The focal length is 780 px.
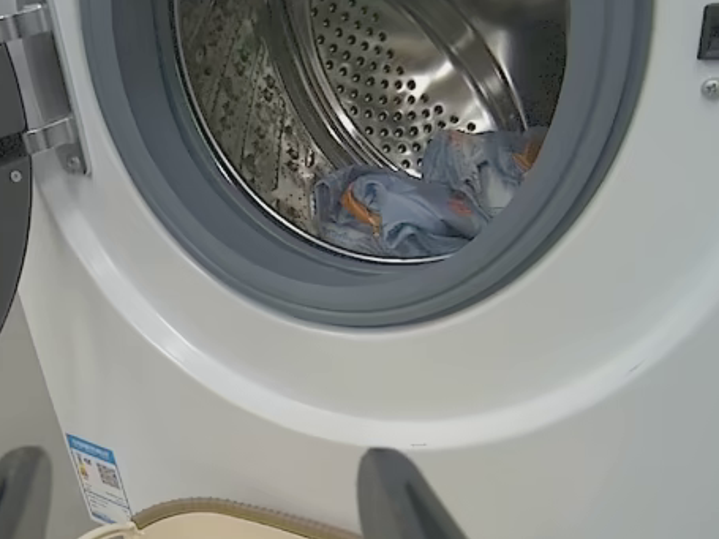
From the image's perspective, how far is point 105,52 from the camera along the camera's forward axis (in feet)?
1.584

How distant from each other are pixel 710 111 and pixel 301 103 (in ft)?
1.459

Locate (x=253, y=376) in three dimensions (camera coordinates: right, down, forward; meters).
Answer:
(-0.073, 0.075, 0.536)

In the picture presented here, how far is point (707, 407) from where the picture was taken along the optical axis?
385mm

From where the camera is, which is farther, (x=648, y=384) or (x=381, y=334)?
(x=381, y=334)

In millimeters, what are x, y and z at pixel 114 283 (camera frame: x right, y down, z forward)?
(-178, 9, 551)

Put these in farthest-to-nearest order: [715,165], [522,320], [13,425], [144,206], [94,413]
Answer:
[13,425] > [94,413] > [144,206] > [522,320] > [715,165]

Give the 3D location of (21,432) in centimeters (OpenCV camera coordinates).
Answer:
(-40.1, 19.4, 86.1)

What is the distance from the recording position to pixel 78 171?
535 mm

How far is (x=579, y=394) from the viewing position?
0.419m

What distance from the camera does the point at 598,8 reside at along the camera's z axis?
355 millimetres

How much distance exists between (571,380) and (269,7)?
0.463 m

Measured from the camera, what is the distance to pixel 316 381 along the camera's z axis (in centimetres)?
51.2

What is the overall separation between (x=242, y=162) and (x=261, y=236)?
8.7 cm

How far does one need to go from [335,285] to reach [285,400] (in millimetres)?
99

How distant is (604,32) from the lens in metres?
0.358

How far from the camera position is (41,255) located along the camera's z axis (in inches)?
22.30

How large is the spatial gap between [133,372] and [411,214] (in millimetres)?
236

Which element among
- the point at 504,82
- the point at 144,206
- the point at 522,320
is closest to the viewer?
the point at 522,320

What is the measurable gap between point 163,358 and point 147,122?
16.7cm

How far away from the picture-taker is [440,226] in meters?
0.542

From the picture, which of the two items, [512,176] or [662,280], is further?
[512,176]

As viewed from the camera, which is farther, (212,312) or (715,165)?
(212,312)
